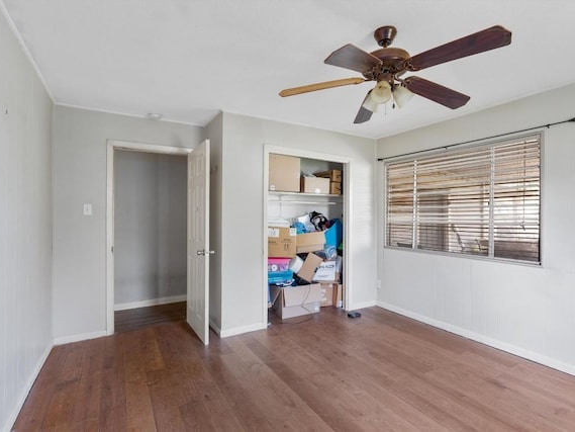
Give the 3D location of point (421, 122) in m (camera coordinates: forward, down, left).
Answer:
(3.66, -1.10, -1.59)

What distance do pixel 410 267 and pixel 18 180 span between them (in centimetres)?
385

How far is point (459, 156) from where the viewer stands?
3.41 metres

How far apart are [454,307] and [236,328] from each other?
2.38 m

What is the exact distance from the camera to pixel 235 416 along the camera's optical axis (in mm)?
2072

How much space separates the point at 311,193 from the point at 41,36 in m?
2.93

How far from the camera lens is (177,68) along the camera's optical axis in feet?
7.90

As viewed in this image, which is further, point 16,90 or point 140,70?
point 140,70

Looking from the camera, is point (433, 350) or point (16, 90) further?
point (433, 350)

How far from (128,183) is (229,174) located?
6.37ft

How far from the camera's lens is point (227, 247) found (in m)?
3.39

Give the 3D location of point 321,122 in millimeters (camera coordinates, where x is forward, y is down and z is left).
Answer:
(3748, -1106, -414)

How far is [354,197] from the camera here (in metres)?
4.24

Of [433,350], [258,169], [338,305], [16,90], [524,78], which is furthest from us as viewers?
[338,305]

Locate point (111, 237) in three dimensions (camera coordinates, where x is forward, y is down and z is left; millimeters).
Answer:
(3444, 225, 1863)

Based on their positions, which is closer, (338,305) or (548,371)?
(548,371)

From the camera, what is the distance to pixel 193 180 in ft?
11.8

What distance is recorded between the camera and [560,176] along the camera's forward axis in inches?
101

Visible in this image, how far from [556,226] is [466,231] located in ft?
2.69

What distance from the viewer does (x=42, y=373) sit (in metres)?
2.63

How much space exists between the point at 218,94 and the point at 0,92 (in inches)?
60.2

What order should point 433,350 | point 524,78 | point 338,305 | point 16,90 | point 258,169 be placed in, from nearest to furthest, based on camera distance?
point 16,90 < point 524,78 < point 433,350 < point 258,169 < point 338,305

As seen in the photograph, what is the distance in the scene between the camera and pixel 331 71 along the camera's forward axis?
236cm
